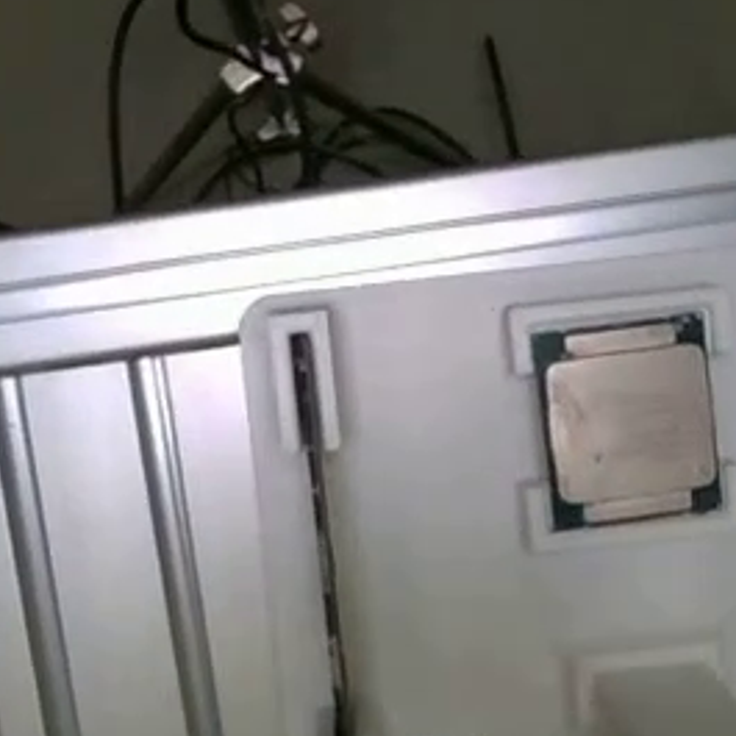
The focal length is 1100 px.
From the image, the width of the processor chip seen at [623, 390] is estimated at 4.3 cm.
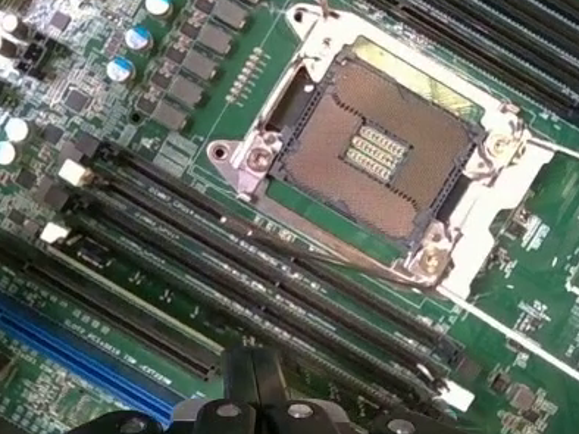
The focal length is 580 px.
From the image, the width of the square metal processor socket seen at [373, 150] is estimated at 5.9 cm.
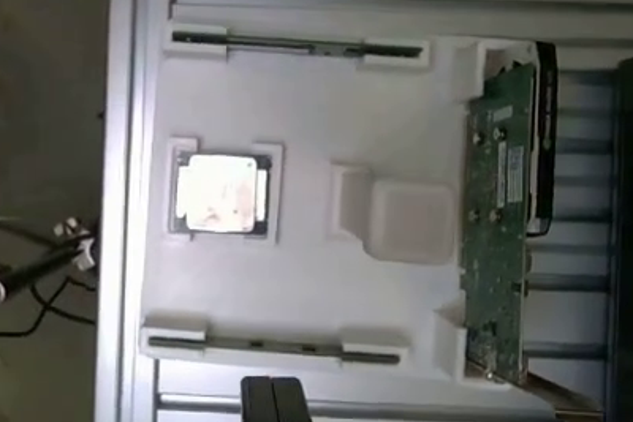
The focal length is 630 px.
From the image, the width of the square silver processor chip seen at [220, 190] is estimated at 5.0 cm.
